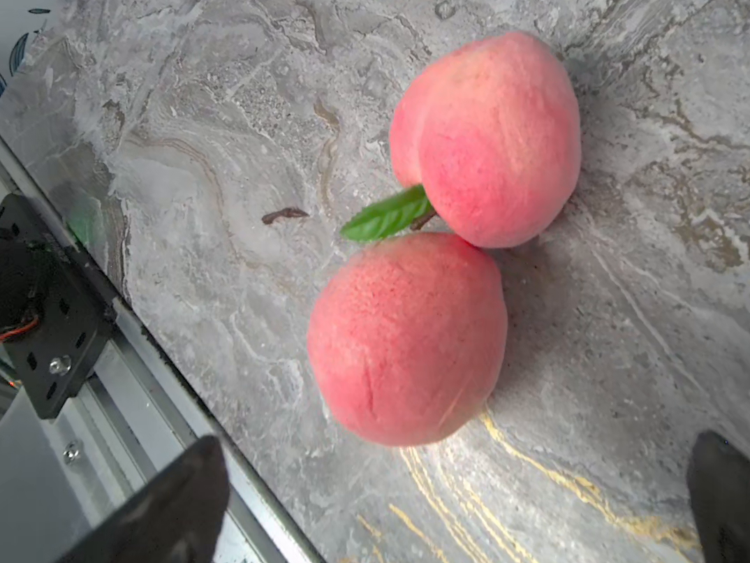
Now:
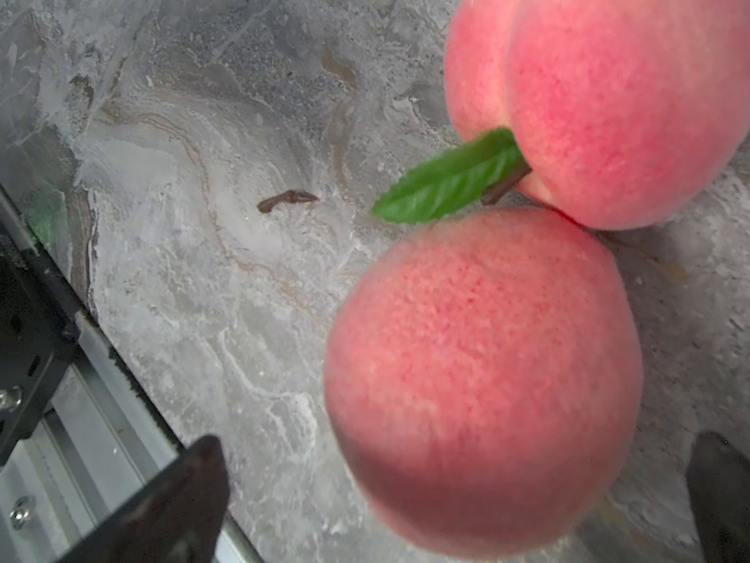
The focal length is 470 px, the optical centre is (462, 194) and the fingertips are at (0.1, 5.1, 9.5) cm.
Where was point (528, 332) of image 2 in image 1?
[423, 308]
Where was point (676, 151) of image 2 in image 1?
[511, 206]
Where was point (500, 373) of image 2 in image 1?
[404, 330]
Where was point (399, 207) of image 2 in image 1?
[359, 229]
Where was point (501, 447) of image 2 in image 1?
[405, 372]
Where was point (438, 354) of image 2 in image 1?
[372, 319]
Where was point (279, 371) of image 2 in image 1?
[276, 343]
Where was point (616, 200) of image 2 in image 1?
[483, 232]
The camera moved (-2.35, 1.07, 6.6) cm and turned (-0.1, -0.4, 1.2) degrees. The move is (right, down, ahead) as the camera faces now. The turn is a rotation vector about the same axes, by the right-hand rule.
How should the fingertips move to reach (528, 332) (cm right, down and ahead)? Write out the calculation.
Same point in image 1: (423, 308)
Lens distortion: small
Without the rotation = (423, 308) rotated by (0.1, 0.4, -1.2) degrees = (429, 308)
Disparity in x = 429 - 528 = -99 px
Pixels from centre = 429 - 462 = -33 px
Depth = (focal length * move right - pixels from centre * move ahead) / disparity = (470 * (-2.35) - (-33) * 6.6) / (-99) = (-1104.5 - (-217.8)) / (-99) = -886.7 / (-99) = 9.0 cm
Right of the camera ≈ 1.2 cm
Down from the camera ≈ 2.4 cm
Offset = (right, down, depth) - fingertips = (1.2, 2.4, 9.0) - (0.1, 5.1, 9.5) = (1.1, -2.7, -0.5) cm
If I closed now, would that point be between the fingertips? no
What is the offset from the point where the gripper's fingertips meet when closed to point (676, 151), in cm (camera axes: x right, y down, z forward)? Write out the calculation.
Same point in image 1: (511, 206)
Lens distortion: small
Without the rotation = (511, 206) rotated by (0.1, 0.4, -1.2) degrees = (515, 204)
Disparity in x = 515 - 676 = -161 px
Pixels from centre = 515 - 462 = 53 px
Depth = (focal length * move right - pixels from centre * move ahead) / disparity = (470 * (-2.35) - 53 * 6.6) / (-161) = (-1104.5 - 349.8) / (-161) = -1454.3 / (-161) = 9.0 cm
Right of the camera = (x - centre x) * depth / focal length = (676 - 462) * 9.0 / 470 = 4.1 cm
Down from the camera = (y - centre y) * depth / focal length = (151 - 194) * 9.0 / 470 = -0.8 cm
Offset = (right, down, depth) - fingertips = (4.1, -0.8, 9.0) - (0.1, 5.1, 9.5) = (4.0, -5.9, -0.5) cm
If I closed now, would that point be between the fingertips? no
